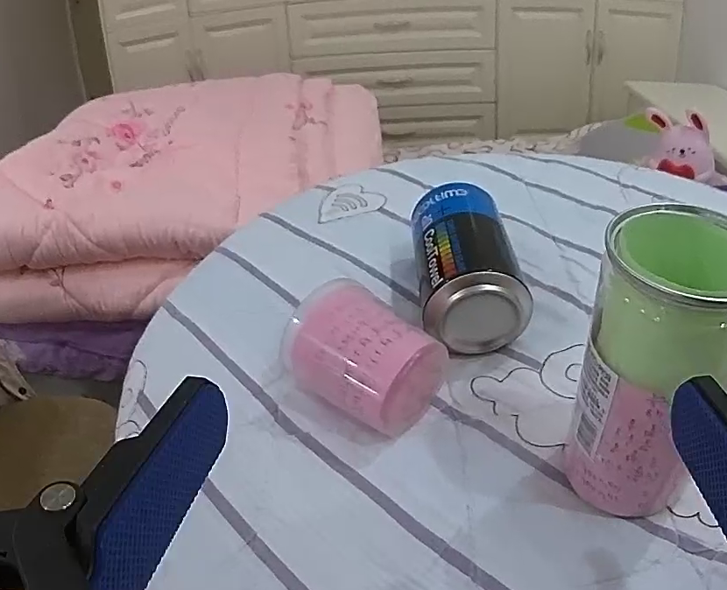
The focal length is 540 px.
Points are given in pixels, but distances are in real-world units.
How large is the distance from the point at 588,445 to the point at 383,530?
9.8 centimetres

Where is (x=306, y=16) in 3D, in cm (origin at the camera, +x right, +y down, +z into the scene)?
(-24.0, -101.2, 179.7)

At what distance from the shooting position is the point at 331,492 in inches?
9.88

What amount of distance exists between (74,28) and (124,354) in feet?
10.234

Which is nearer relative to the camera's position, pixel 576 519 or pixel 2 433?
pixel 576 519

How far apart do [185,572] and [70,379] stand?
3.188 feet

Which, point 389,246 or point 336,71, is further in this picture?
point 336,71

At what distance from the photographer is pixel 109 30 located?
1832 millimetres

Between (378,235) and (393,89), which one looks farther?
(393,89)

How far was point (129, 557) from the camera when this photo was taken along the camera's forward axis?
73 millimetres

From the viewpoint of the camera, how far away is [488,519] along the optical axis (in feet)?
0.751

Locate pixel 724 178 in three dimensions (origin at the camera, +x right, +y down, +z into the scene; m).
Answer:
(0.800, -0.245, 0.989)

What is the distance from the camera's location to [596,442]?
0.204 meters

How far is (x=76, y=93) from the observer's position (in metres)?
3.120

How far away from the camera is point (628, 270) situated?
16.1 centimetres

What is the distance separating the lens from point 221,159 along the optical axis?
3.417 ft

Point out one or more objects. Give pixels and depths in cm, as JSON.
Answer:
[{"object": "round striped table", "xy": [423, 552], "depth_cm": 22.0}, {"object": "pink cup", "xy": [362, 351], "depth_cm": 26.2}, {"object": "folded pink quilt", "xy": [160, 193], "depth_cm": 90.1}]

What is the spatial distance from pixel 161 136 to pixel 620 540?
121.0 cm
